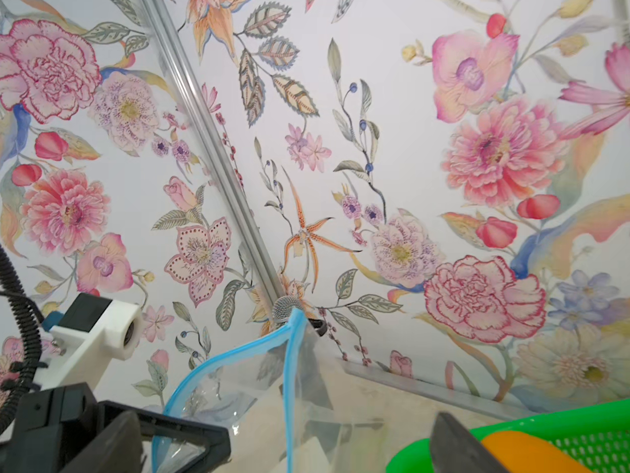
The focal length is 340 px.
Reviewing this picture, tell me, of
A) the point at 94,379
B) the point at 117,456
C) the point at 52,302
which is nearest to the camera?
the point at 117,456

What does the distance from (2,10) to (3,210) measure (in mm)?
288

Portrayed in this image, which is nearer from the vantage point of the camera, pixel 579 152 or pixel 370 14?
pixel 579 152

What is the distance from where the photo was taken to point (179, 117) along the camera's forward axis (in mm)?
678

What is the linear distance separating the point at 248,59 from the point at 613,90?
481 millimetres

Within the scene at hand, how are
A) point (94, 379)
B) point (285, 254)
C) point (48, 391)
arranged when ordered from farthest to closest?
1. point (285, 254)
2. point (94, 379)
3. point (48, 391)

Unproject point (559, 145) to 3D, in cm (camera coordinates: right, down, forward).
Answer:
(24.3, -8.4, 36.0)

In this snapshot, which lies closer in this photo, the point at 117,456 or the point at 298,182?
the point at 117,456

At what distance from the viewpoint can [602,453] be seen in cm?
34.3

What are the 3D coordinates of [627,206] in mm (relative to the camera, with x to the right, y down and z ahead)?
(298, -26, 349)

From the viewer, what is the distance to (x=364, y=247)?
0.58m

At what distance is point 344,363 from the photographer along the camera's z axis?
745 millimetres

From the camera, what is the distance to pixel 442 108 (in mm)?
412

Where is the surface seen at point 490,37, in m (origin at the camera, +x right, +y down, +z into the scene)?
(0.175, -0.186, 0.358)

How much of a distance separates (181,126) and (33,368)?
565 mm

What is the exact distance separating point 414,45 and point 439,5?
1.64 inches

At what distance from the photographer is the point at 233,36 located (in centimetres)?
57.2

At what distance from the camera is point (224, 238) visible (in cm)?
73.6

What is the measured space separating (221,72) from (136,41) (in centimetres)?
17.5

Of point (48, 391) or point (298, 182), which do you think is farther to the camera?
point (298, 182)

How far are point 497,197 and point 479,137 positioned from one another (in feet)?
0.23

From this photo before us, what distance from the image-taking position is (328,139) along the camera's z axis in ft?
1.75

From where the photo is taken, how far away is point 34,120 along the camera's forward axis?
51.1cm
